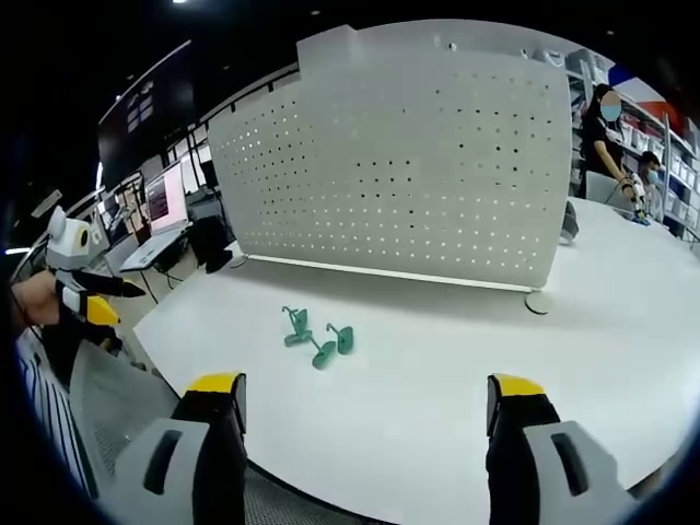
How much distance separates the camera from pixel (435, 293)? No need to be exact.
37 cm
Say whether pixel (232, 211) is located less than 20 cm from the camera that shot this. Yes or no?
no
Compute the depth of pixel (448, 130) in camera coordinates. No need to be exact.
26 cm
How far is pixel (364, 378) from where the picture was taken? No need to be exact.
26 cm
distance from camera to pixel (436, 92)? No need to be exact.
23 cm
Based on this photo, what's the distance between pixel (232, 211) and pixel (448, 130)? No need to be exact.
52 cm
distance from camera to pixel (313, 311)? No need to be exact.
38 cm
